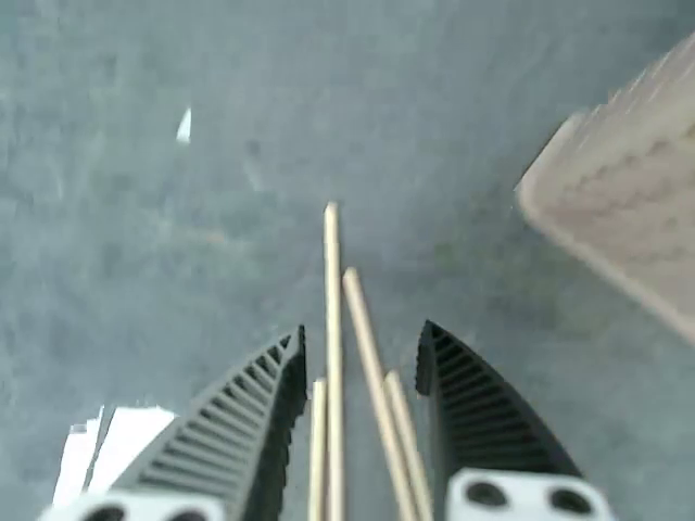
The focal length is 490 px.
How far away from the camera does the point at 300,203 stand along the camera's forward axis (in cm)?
24.8

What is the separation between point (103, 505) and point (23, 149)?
0.753 ft

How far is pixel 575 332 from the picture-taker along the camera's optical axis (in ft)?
0.82

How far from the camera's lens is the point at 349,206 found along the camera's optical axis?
250 millimetres

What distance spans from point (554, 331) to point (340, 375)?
110mm

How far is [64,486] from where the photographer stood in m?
0.22

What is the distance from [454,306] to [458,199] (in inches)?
2.20

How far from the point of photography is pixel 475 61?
0.880 feet

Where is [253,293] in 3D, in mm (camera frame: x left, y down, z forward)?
(46, 16, 240)

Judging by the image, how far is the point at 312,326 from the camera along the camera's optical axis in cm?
24.0

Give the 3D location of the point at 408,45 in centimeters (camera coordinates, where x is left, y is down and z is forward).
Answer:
(-3.4, -11.7, 26.7)

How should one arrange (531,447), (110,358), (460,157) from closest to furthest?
1. (531,447)
2. (110,358)
3. (460,157)

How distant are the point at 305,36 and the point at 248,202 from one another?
0.316 ft

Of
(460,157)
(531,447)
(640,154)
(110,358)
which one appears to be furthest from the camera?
(460,157)

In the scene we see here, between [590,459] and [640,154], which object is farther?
[590,459]

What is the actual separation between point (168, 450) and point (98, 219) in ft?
0.61

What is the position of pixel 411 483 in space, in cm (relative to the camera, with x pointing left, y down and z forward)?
(-3.0, 10.6, 23.2)

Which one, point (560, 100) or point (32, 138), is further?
point (560, 100)

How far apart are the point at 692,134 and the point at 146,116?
231 mm

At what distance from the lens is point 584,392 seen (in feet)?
0.81

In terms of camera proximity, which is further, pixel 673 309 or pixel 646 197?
pixel 673 309

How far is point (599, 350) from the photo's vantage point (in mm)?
249

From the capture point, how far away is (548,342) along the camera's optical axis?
248 mm
